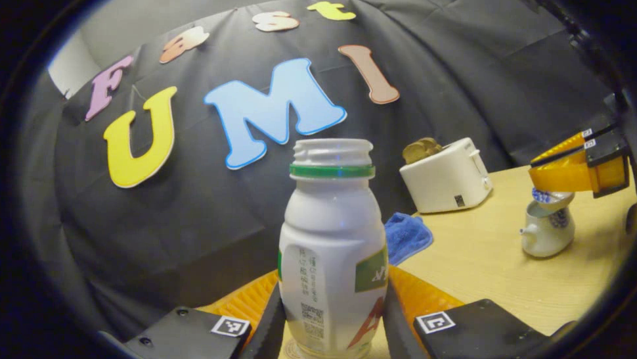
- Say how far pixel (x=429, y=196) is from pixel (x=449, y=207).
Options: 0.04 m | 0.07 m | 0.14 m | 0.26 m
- 0.07 m
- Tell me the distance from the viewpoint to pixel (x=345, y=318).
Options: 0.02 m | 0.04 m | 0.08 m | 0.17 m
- 0.08 m
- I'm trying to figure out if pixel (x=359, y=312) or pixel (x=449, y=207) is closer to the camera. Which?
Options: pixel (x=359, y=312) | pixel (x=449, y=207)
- pixel (x=359, y=312)
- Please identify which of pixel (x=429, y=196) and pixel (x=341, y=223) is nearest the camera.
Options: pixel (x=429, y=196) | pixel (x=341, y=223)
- pixel (x=341, y=223)
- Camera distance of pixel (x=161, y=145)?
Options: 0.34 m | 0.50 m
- 0.50 m
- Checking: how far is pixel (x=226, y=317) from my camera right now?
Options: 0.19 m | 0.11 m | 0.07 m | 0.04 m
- 0.07 m
